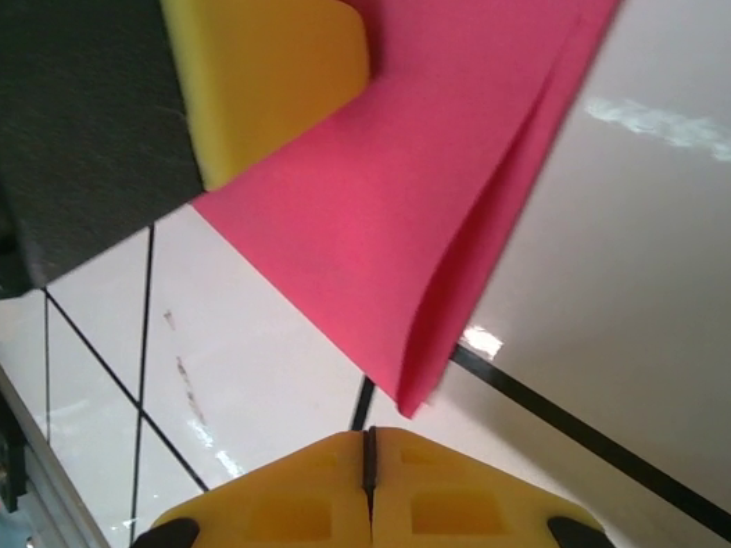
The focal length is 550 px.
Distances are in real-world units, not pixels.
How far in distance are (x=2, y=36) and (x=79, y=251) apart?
32mm

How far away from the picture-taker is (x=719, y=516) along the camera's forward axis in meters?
0.08

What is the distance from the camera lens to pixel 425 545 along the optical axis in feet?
0.19

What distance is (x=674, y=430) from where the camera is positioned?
81 mm

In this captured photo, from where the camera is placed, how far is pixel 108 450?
0.804ft

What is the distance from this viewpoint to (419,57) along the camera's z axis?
99mm

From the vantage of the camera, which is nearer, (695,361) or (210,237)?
(695,361)

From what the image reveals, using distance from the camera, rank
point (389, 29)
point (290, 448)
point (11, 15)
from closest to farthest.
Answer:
point (11, 15) < point (389, 29) < point (290, 448)

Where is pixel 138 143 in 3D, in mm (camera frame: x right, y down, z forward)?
(-34, -20, 81)

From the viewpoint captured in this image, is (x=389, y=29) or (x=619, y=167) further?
(x=389, y=29)

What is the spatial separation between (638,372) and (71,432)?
0.28 metres

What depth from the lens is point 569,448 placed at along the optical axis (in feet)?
0.31

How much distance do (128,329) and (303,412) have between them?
101mm

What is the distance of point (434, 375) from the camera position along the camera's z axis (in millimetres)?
110

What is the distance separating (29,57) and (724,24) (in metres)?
0.09

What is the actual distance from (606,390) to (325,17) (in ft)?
0.25

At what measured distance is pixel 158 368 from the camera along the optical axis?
0.20m

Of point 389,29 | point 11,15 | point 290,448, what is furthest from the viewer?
point 290,448

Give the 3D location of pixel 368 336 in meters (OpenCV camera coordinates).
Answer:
(0.001, 0.014, 0.121)

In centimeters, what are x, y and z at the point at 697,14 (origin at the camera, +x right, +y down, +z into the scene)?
(4.3, -3.4, 7.0)

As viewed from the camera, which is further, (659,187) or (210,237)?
(210,237)

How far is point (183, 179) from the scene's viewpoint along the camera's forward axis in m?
0.08
